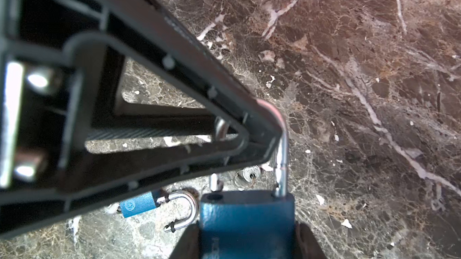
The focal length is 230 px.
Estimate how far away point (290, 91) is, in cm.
22.8
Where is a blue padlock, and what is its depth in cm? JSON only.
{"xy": [245, 220], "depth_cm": 8.3}
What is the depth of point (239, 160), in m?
0.08
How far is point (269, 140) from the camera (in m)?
0.08
